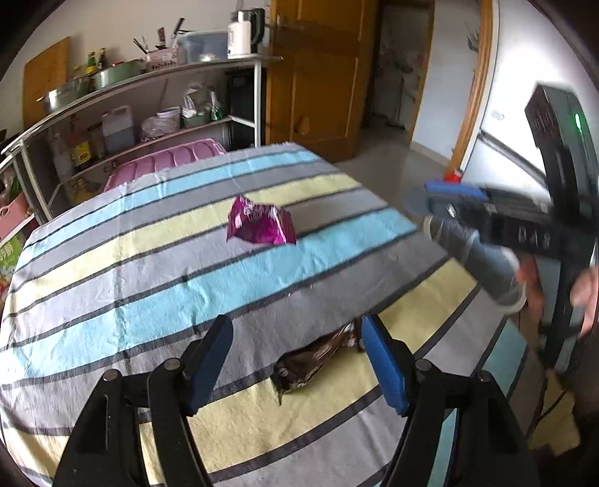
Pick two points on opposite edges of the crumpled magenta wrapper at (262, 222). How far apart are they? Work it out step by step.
True size ~ 3.7 cm
Opposite edges: (259, 244), (265, 204)
Size in the image = sqrt((265 - 259)**2 + (244 - 204)**2) = 40 px
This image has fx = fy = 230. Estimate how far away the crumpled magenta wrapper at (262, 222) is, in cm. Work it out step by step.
Depth = focal length * true size / size in the image = 230 * 3.7 / 40 = 21.3 cm
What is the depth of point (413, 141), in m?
2.108
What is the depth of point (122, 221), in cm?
23.0
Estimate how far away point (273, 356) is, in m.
0.144
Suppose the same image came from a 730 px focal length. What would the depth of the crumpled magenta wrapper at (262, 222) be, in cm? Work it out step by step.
Depth = focal length * true size / size in the image = 730 * 3.7 / 40 = 67.5 cm
